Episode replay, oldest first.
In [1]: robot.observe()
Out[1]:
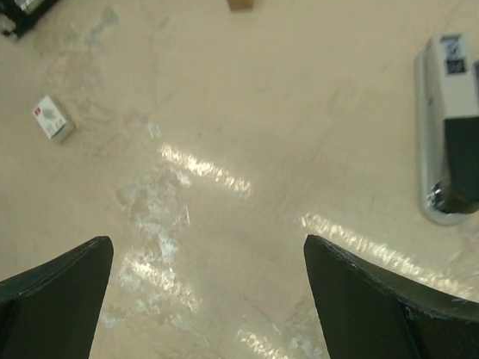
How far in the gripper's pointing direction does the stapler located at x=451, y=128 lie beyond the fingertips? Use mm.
Close to 111 mm.
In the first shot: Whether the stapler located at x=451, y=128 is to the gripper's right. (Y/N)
Y.
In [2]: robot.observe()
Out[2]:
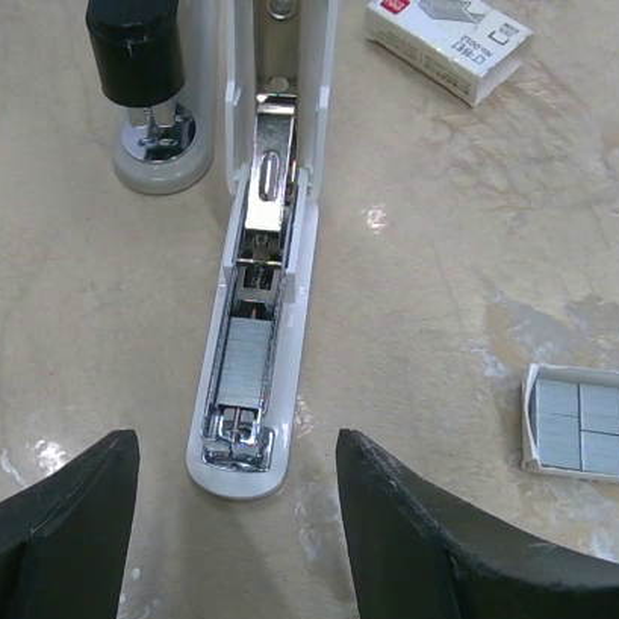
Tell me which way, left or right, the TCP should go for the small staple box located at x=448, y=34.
Easy: right.
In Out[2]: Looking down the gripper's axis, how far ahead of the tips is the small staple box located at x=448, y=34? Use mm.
The small staple box located at x=448, y=34: 148 mm.
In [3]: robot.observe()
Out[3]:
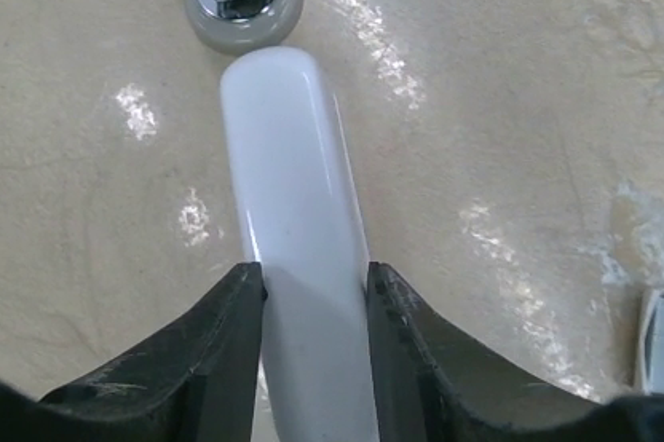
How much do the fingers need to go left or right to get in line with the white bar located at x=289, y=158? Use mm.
Roughly 6 mm to the left for the white bar located at x=289, y=158.
